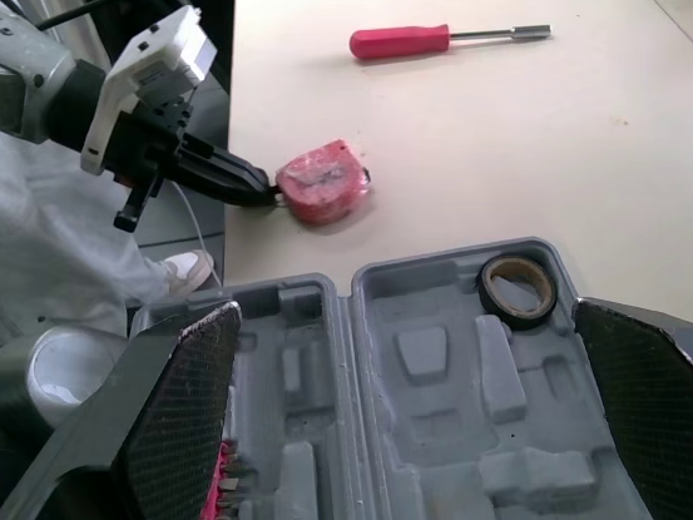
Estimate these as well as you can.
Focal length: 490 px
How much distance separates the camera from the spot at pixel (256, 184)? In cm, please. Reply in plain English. The camera is separated from the spot at pixel (256, 184) by 34.8 centimetres.
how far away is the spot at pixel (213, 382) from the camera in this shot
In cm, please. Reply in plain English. Along the camera's viewing axis, the spot at pixel (213, 382) is 8.5 centimetres out.
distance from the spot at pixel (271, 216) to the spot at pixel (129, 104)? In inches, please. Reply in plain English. The distance separating the spot at pixel (271, 216) and the spot at pixel (129, 104) is roughly 4.5 inches.
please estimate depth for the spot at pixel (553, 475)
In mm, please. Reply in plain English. Measured from the camera, the spot at pixel (553, 475) is 211 millimetres away.
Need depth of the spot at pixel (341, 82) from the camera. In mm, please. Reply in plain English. The camera sees the spot at pixel (341, 82) at a depth of 435 millimetres.
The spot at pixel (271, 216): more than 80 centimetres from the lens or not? no
